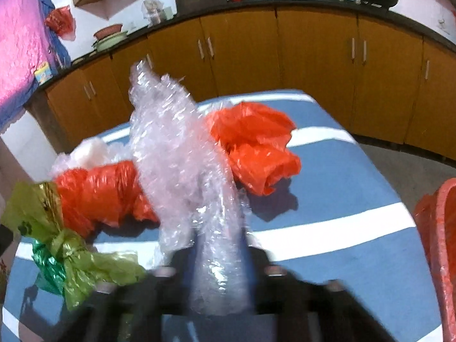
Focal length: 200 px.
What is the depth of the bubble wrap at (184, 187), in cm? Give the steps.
Physical span ≈ 5.2 cm
Endpoints: (148, 199), (231, 174)
Span in the image = √((231 - 148)² + (199 - 174)²) = 87 px
Depth = focal length · physical span / span in the image = 200 · 5.2 / 87 = 12.0 cm
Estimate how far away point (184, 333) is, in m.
0.109
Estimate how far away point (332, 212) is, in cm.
15.0
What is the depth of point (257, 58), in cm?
80.4
